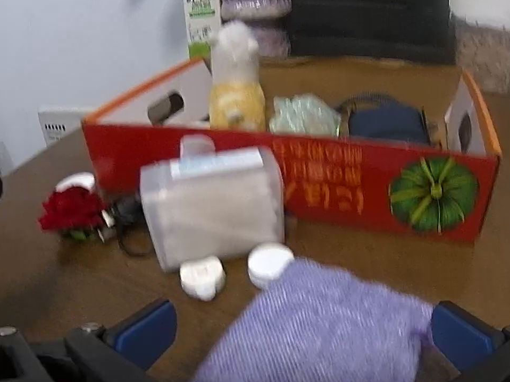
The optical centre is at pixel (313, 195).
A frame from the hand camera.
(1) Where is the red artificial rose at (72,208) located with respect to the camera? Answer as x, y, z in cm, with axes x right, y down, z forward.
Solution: (-18.1, -0.1, 26.9)
